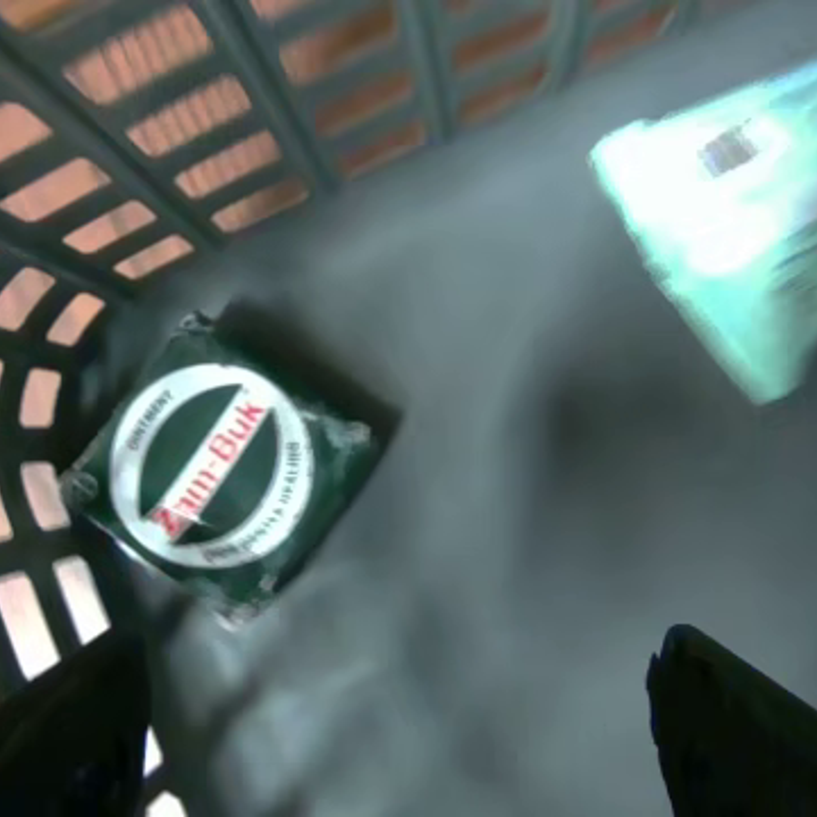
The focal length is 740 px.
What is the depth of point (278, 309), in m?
0.221
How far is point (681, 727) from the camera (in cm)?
7.9
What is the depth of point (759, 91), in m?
0.189
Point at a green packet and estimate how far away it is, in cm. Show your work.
Position in the image: (223, 466)
Opposite edges: (123, 403), (320, 541)
Apparent span = √((320 - 123)² + (541 - 403)²) = 241 px
True span ≈ 6.8 cm
Depth = focal length · true span / apparent span = 740 · 6.8 / 241 = 20.9 cm
